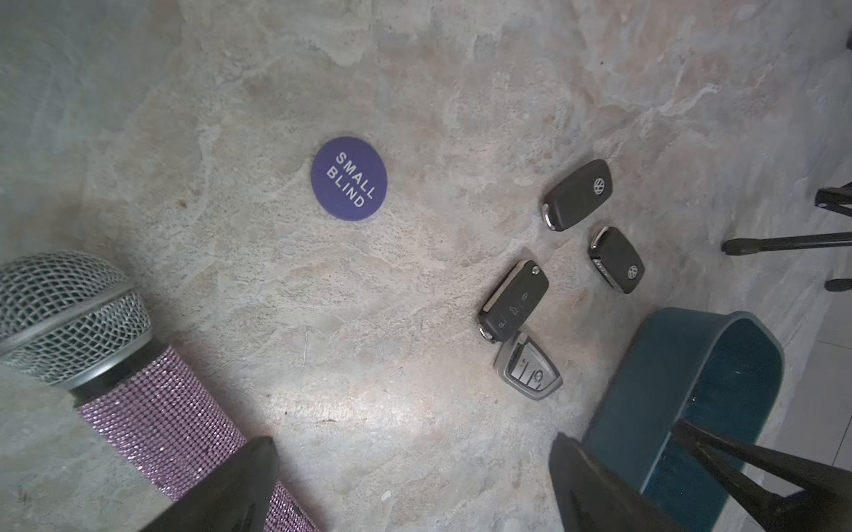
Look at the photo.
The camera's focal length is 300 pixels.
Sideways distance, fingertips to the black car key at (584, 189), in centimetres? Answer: 13.4 cm to the right
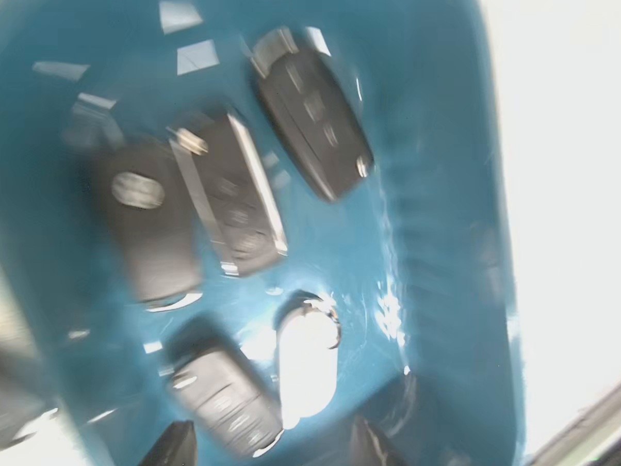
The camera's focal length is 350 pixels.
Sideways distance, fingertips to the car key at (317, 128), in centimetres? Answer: 1.8 cm to the right
